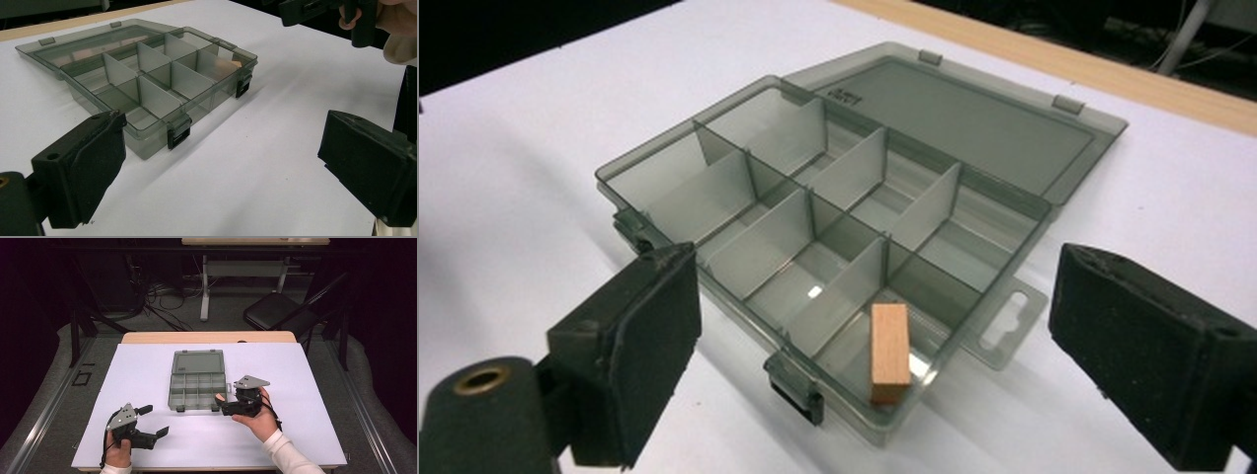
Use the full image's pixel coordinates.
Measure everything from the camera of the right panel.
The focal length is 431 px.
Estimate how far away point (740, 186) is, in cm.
24.6
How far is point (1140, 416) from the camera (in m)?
0.07
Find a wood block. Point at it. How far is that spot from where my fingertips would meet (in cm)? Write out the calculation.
Where the fingertips would meet: at (871, 261), depth ~ 11.2 cm
Wood block: at (890, 352), depth ~ 16.9 cm
Ahead = object depth - fingertip depth = 16.9 - 11.2 = 5.7 cm
Right of the fingertips ~ 1.2 cm
Down from the fingertips ~ 3.9 cm
Straight-line distance = sqrt(ahead**2 + right**2 + down**2) = sqrt(5.7**2 + 1.2**2 + 3.9**2) = 7.0 cm
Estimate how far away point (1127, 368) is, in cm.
7.3
